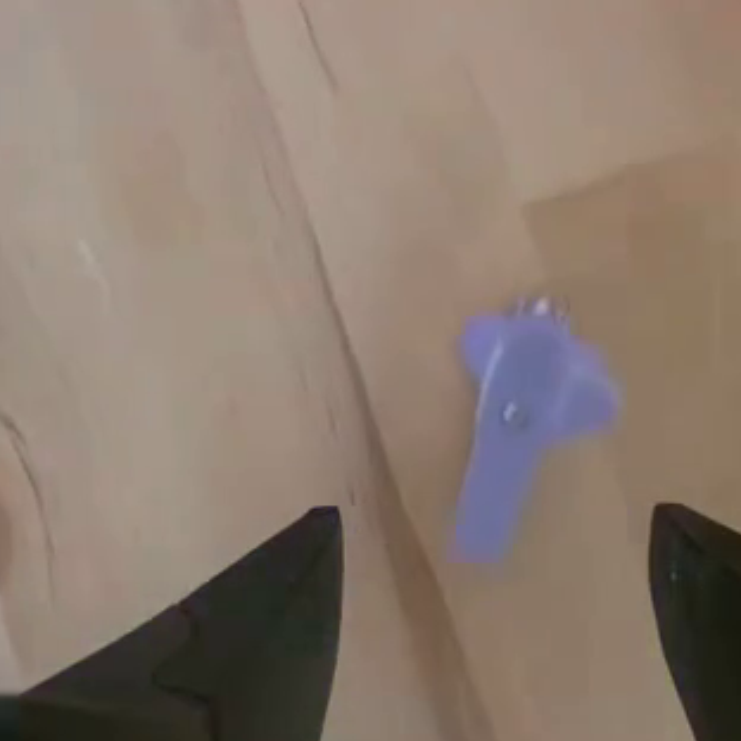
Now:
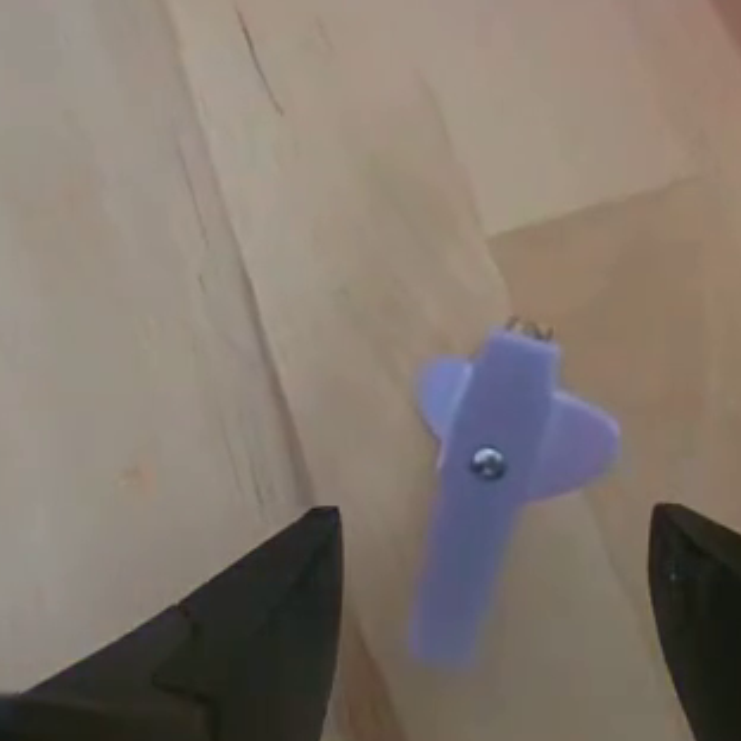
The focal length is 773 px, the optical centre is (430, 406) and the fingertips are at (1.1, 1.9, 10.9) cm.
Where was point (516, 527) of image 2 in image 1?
[540, 463]
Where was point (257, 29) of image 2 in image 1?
[317, 19]
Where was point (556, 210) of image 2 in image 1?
[582, 178]
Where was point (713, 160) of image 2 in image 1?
[725, 128]
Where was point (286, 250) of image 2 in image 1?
[348, 217]
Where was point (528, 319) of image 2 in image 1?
[550, 295]
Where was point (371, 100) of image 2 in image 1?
[420, 81]
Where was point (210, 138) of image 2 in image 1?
[279, 121]
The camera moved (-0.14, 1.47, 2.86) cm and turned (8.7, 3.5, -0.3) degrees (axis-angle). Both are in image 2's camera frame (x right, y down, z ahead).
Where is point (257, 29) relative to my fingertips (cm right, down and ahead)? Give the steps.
Same point in image 1: (317, 19)
Lens distortion: small
Corrected for the turn = (317, 19) rotated by (-8.7, -3.5, 0.3) degrees = (278, 153)
Shift in y = 153 - 29 = 124 px
Pixels from centre = 153 - 406 = -253 px
Depth = (focal length × move down - pixels from centre × move ahead) / shift = (773 × 1.47 - (-253) × 2.86) / 124 = (1136.31 - (-723.58)) / 124 = 1859.89 / 124 = 15.0 cm
Right of the camera = (x - centre x) × depth / focal length = (257 - 430) × 15.0 / 773 = -3.4 cm
Down from the camera = (y - centre y) × depth / focal length = (29 - 406) × 15.0 / 773 = -7.3 cm
Offset = (right, down, depth) - fingertips = (-3.4, -7.3, 15.0) - (1.1, 1.9, 10.9) = (-4.5, -9.2, 4.1) cm
Between the fingers? no
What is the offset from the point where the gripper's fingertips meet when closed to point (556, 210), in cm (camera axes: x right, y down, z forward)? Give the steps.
Same point in image 1: (582, 178)
Lens distortion: small
Corrected for the turn = (582, 178) rotated by (-8.7, -3.5, 0.3) degrees = (530, 303)
Shift in y = 303 - 210 = 93 px
Pixels from centre = 303 - 406 = -103 px
Depth = (focal length × move down - pixels from centre × move ahead) / shift = (773 × 1.47 - (-103) × 2.86) / 93 = (1136.31 - (-294.58)) / 93 = 1430.89 / 93 = 15.4 cm
Right of the camera = (x - centre x) × depth / focal length = (556 - 430) × 15.4 / 773 = 2.5 cm
Down from the camera = (y - centre y) × depth / focal length = (210 - 406) × 15.4 / 773 = -3.9 cm
Offset = (right, down, depth) - fingertips = (2.5, -3.9, 15.4) - (1.1, 1.9, 10.9) = (1.4, -5.8, 4.5) cm
Between the fingers? no
